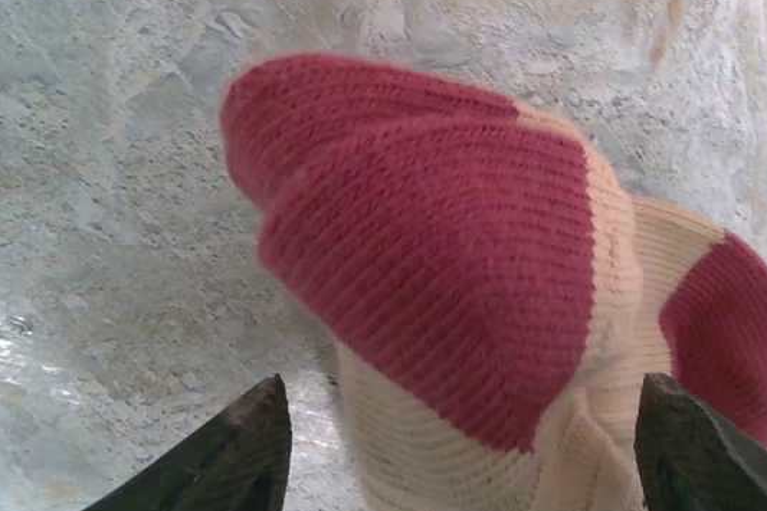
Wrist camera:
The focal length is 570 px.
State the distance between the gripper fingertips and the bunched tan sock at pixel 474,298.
~27 mm
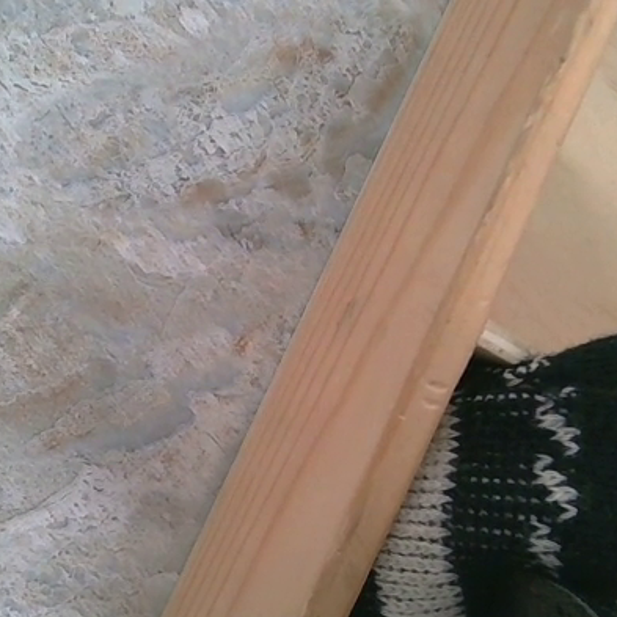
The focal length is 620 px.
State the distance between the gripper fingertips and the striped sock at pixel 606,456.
~55 mm
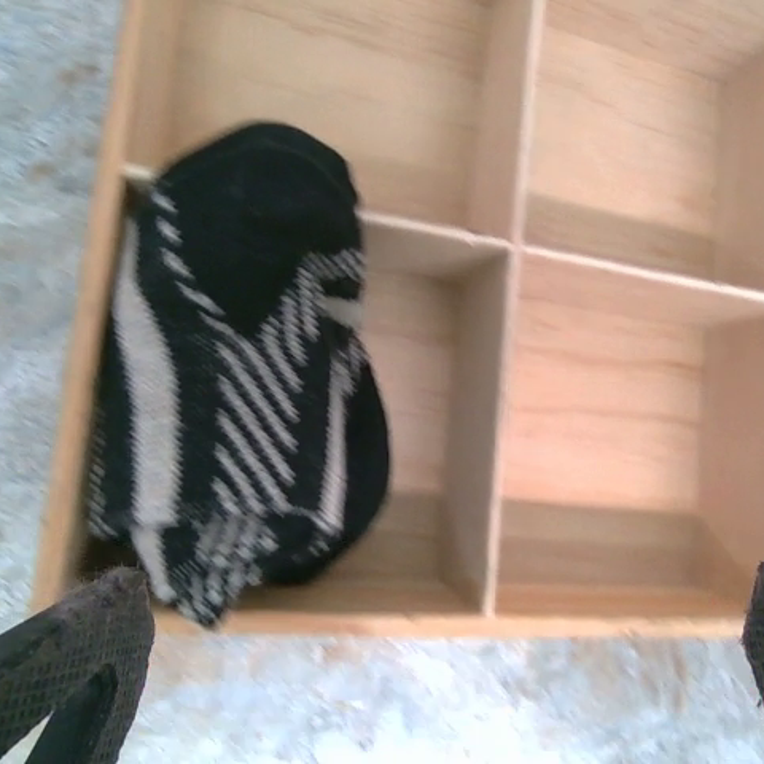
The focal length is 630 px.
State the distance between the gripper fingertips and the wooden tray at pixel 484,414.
~101 mm
